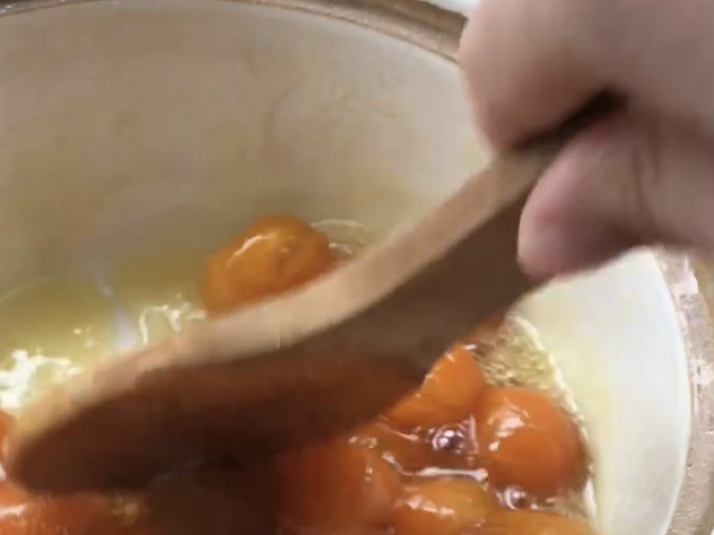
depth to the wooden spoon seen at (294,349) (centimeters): 42.0
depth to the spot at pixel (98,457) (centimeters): 45.5
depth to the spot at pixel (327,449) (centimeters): 47.6
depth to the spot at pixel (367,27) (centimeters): 48.9
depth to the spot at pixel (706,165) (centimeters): 33.0
